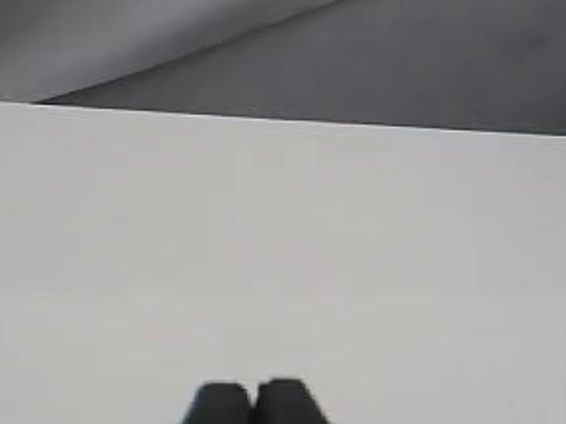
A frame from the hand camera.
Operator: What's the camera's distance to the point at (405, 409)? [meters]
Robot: about 0.431 m
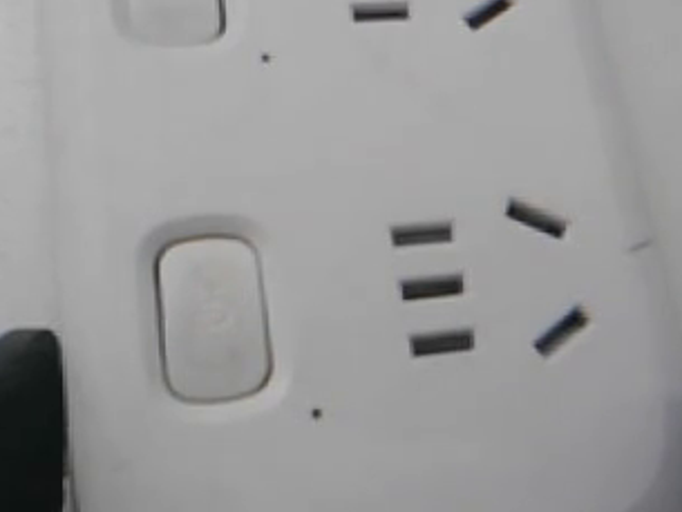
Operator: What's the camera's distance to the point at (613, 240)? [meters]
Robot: about 0.126 m
